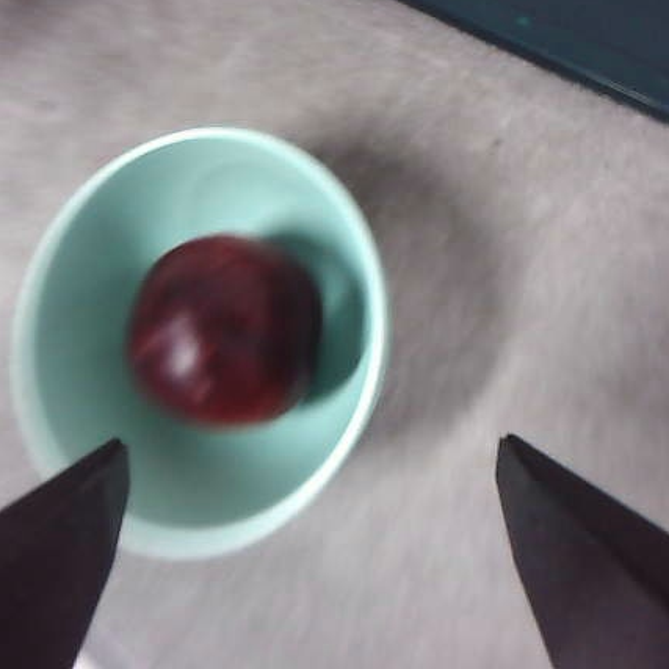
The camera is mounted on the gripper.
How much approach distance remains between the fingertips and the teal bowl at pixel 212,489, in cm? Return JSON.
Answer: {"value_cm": 7.5}
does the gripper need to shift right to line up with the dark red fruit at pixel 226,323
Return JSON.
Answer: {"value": false}
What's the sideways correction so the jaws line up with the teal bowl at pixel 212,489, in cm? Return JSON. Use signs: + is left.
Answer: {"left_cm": 3.1}
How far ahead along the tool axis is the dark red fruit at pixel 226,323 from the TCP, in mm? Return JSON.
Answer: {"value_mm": 79}
